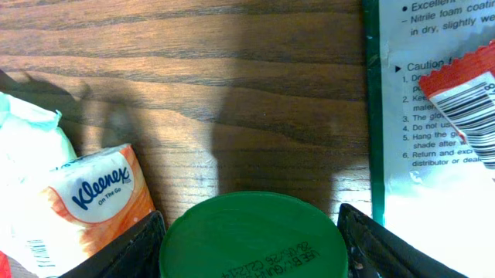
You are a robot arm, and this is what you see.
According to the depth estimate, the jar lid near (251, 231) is 0.08 m from the camera.
